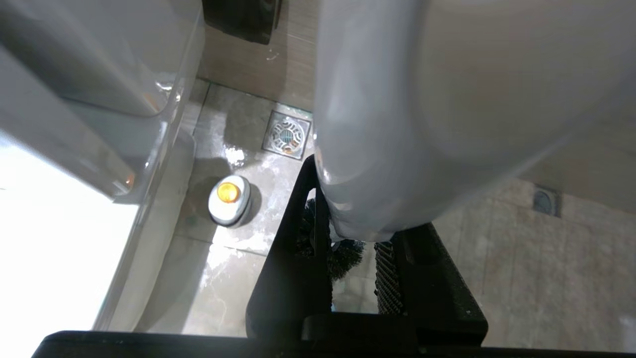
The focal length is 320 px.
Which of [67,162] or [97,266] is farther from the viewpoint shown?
[97,266]

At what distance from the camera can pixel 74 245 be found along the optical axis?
28.6cm

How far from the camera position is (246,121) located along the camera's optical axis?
76.1 cm

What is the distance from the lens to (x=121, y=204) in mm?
298

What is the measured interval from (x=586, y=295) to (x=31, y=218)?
3.741ft

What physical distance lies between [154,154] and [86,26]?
0.474ft

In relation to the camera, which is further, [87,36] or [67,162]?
[67,162]

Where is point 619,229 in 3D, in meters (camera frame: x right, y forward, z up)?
(0.855, 0.900, -0.148)

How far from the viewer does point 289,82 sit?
26.47 inches

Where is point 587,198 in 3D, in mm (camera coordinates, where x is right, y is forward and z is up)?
(740, 871, -56)

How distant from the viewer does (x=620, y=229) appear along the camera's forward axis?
0.90 metres

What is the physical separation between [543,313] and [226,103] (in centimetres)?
94.1

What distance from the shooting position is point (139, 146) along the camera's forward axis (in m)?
0.28

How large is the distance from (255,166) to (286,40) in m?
0.31

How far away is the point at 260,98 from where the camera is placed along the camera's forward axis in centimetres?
77.8

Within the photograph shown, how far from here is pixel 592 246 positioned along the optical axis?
870 millimetres

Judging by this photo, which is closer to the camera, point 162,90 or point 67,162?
point 67,162
